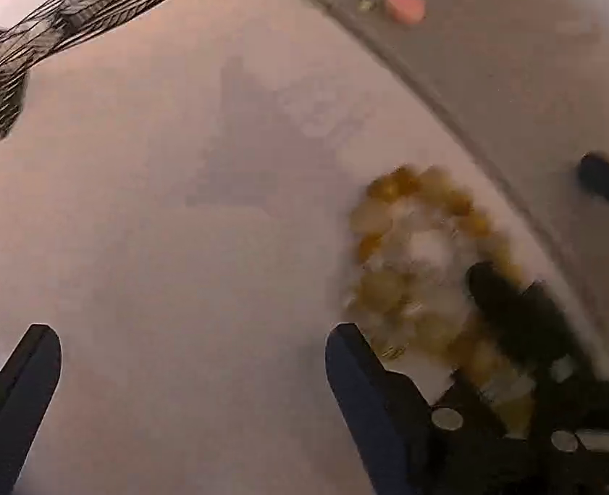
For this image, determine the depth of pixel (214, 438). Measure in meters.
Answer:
0.124 m.
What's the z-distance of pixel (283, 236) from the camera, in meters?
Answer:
0.145 m.
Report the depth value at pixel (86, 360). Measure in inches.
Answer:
4.8 in.
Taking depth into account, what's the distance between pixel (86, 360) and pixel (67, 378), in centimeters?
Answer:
0.9 cm.
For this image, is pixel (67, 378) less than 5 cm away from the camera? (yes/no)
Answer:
No.
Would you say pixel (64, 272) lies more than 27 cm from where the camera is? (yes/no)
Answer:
No.
